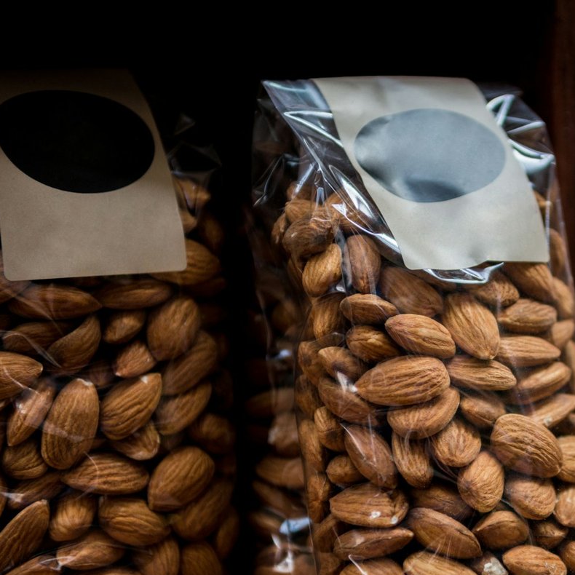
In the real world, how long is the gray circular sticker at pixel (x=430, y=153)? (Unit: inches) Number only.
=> 1.5
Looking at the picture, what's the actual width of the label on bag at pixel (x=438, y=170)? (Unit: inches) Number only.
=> 1.5
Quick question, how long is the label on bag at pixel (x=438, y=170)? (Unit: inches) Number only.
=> 2.5
